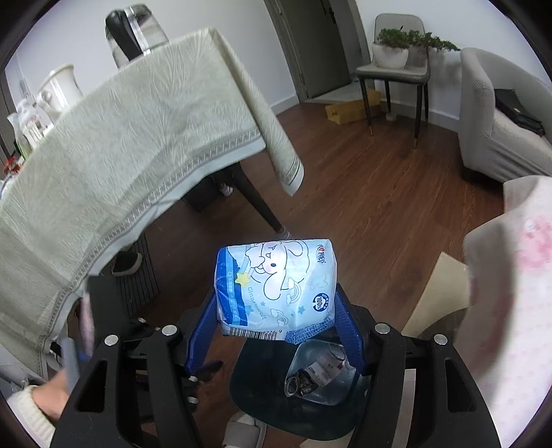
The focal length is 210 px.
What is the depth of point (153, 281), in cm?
89.3
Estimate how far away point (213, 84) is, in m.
0.300
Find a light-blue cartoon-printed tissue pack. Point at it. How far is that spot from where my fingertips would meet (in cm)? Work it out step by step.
Where the fingertips would meet: at (277, 291), depth ≈ 12.9 cm
Light-blue cartoon-printed tissue pack: at (275, 289), depth ≈ 10.8 cm
Forward = object depth - fingertip depth = 10.8 - 12.9 = -2.1 cm
Right of the fingertips ≈ -0.1 cm
Down from the fingertips ≈ -0.7 cm
Distance = sqrt(forward^2 + right^2 + down^2) = sqrt((-2.1)^2 + (-0.1)^2 + (-0.7)^2) = 2.2 cm
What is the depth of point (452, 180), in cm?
72.5
